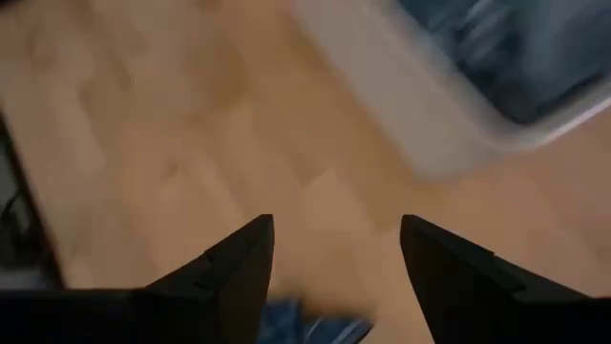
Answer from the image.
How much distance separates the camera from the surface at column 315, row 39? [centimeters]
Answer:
42.6 cm
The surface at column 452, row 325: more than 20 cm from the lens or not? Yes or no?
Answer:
no
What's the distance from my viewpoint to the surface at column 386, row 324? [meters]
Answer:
0.341 m
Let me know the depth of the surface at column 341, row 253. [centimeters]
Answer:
36.4 cm
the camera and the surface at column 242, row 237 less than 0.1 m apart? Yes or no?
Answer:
yes
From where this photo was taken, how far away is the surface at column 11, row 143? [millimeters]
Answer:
469 mm
